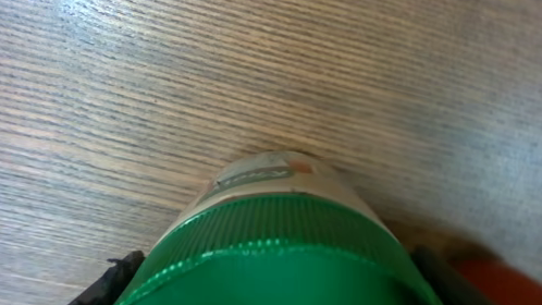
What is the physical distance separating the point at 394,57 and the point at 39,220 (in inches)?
5.85

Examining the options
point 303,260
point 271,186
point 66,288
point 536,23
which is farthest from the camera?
point 66,288

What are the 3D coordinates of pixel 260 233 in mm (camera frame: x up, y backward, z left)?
(-15, -64, 2)

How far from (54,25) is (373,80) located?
11.1 cm

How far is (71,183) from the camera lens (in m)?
0.14

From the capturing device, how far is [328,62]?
0.403 ft

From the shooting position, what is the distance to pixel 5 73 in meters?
0.13

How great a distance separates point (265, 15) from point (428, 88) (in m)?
0.06

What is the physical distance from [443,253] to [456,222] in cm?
1.5

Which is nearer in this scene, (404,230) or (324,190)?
(324,190)

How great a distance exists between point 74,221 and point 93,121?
0.04 metres

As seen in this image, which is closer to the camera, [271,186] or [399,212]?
[271,186]

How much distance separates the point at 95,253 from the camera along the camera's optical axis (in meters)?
0.15

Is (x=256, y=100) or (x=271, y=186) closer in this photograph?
(x=271, y=186)

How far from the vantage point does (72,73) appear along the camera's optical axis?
0.414 ft

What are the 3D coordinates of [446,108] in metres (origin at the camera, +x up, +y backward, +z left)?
(0.016, -0.126, -0.065)

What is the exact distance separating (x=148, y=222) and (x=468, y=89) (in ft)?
0.43

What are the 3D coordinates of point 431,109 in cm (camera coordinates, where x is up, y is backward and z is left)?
(1.6, -12.7, -5.9)

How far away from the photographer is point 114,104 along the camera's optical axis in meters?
0.13

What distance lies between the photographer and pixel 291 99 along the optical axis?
0.13m

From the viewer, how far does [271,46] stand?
0.12 metres

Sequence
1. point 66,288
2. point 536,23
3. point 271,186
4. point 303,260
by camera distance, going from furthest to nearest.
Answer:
point 66,288, point 536,23, point 271,186, point 303,260

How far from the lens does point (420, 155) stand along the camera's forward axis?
13.2 cm
